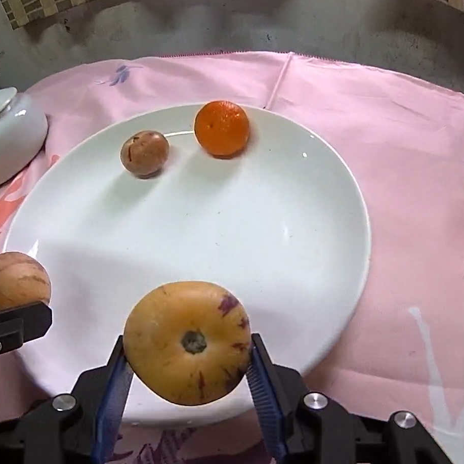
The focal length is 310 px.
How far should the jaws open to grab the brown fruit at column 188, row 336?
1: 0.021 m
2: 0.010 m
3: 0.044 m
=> 3
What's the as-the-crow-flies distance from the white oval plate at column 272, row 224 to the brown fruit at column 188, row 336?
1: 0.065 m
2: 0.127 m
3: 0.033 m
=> 2
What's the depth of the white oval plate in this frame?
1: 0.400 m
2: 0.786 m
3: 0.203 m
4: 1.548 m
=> 3
